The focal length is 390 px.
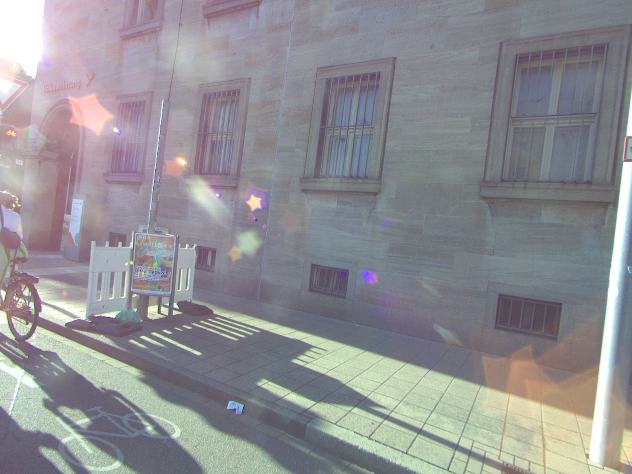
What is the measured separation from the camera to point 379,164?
7.25 meters

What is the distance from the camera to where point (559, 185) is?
6.18 m

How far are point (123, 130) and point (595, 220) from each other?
36.9ft

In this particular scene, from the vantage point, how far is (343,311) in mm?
7346

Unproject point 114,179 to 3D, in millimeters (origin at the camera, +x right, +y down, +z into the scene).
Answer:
(-5755, -1567, 10825)

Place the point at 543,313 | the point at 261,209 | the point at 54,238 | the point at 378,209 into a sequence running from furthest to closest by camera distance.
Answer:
the point at 54,238
the point at 261,209
the point at 378,209
the point at 543,313

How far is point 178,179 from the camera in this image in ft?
31.8

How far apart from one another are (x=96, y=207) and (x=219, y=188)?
15.9 feet

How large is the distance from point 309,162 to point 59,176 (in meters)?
11.1

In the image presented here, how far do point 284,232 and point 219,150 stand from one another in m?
2.91

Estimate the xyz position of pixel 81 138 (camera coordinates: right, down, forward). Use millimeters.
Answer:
(-7378, -2988, 11894)

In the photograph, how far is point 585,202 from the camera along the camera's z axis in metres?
5.75

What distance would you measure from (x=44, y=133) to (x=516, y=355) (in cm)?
1522

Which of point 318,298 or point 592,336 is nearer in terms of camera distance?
point 592,336

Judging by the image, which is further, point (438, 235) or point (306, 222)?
point (306, 222)

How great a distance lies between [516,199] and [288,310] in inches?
174

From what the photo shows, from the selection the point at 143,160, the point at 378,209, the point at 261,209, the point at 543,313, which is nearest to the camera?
the point at 543,313

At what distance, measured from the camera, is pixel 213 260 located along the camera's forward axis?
9181 mm

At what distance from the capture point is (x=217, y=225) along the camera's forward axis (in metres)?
9.01

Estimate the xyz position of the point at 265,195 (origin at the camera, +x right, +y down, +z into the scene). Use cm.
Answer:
(-110, -87, 842)

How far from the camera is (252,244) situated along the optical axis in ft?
27.8

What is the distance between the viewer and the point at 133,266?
560cm

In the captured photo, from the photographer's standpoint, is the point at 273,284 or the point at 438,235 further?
the point at 273,284
